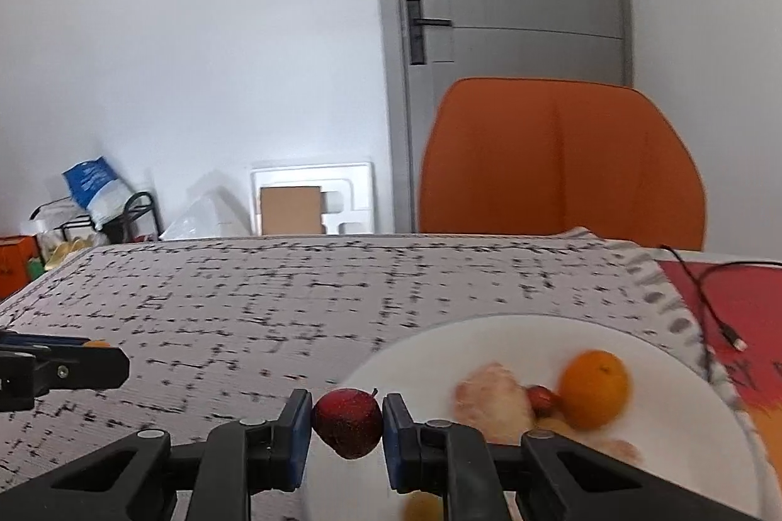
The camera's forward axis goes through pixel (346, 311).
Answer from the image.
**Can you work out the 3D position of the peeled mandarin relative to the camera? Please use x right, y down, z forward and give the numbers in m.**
(0.070, 0.053, 0.215)

